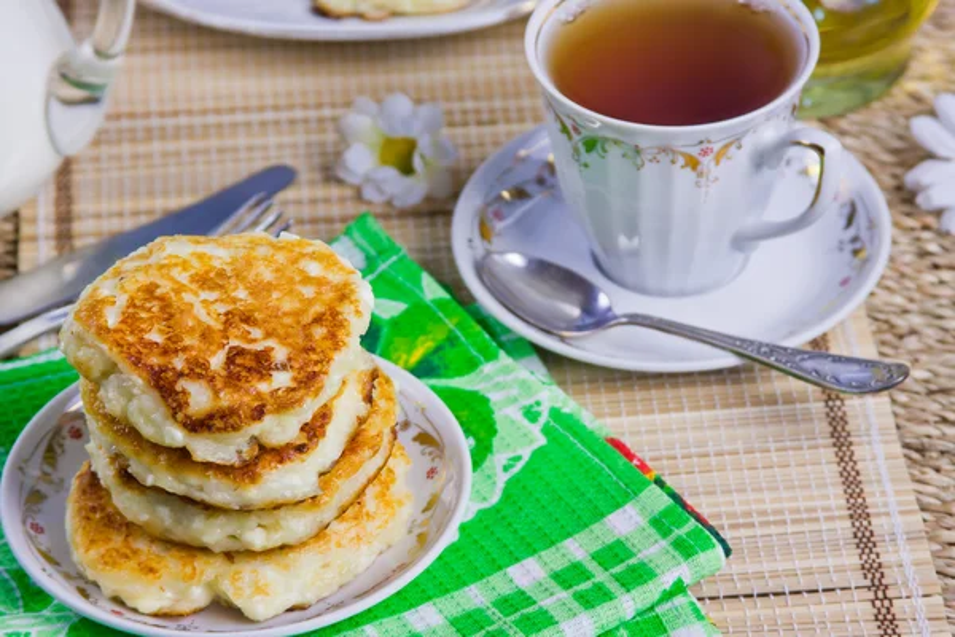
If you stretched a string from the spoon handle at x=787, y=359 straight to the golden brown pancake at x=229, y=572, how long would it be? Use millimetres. I'd say 191 mm.
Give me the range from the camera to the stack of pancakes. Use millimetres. Close to 481 mm.
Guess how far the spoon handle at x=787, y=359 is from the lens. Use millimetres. 585 mm.
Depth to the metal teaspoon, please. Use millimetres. Roughly 608 mm from the viewpoint.
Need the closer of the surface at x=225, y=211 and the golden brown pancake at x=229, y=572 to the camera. Closer: the golden brown pancake at x=229, y=572
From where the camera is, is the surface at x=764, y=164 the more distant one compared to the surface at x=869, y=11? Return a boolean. false
